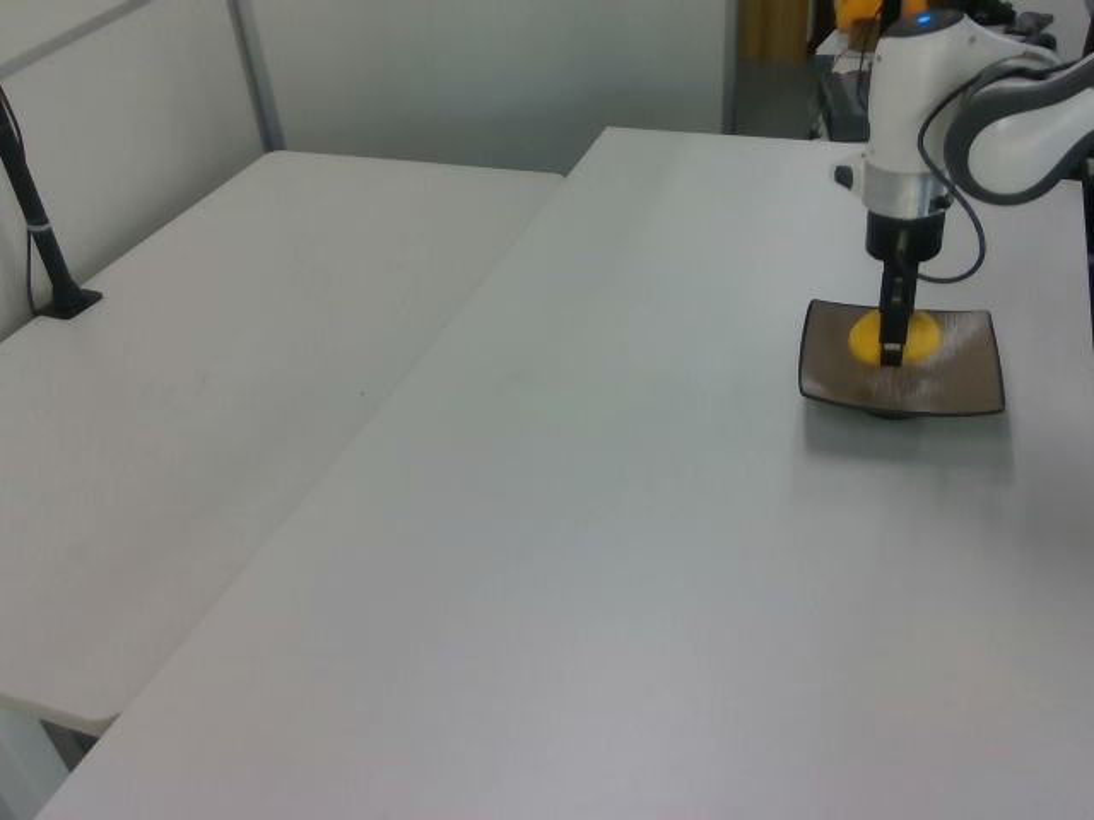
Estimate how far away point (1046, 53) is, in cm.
93.9
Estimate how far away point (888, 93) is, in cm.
96.2
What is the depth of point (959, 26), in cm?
92.4
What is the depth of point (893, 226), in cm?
103.7
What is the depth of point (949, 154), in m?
0.907
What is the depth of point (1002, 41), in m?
0.936
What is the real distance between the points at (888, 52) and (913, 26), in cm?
3.1
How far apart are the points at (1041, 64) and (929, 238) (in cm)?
19.0
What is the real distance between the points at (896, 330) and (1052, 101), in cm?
29.9
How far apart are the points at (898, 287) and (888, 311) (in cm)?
2.7
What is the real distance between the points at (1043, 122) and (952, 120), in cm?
12.5
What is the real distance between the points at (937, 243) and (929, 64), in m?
0.194
